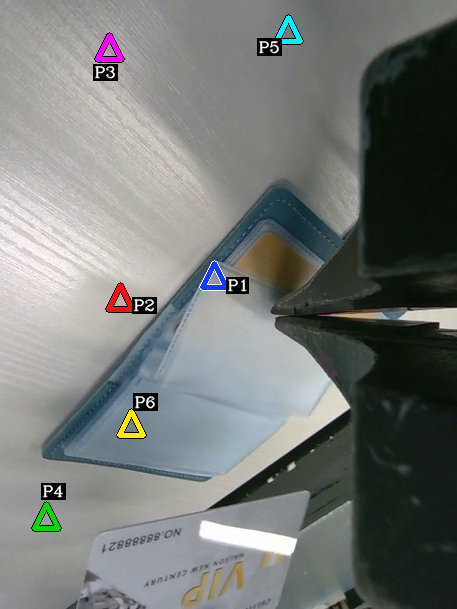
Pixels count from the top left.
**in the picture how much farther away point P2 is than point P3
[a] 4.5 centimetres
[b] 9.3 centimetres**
a

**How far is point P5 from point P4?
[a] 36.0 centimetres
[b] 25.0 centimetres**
b

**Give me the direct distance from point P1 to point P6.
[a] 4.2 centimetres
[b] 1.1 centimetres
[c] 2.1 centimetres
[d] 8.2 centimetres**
d

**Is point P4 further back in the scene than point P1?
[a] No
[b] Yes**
b

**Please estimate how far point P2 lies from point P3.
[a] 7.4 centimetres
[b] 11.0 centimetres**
a

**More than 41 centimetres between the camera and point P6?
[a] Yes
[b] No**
b

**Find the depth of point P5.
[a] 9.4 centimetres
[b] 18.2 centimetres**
a

